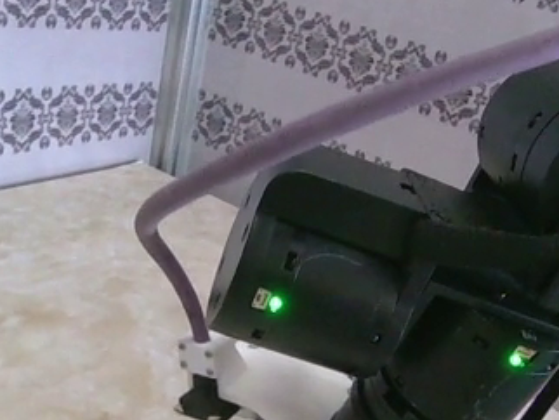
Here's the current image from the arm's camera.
| real distance pixel <374, 129> to pixel <495, 120> | 54.6 centimetres |
| less depth (pixel <544, 113> vs pixel <118, 0>) | Pixel <544, 113> |
| depth separation pixel <141, 318> to pixel <63, 117> | 22.8 centimetres |
| depth reading for pixel <374, 129> | 78.8 centimetres |
| pixel <495, 120> distance from viewpoint | 24.6 centimetres |
| pixel <500, 19> to pixel <544, 113> straight line | 51.8 centimetres |
| distance camera to pixel <500, 19> | 68.9 centimetres |
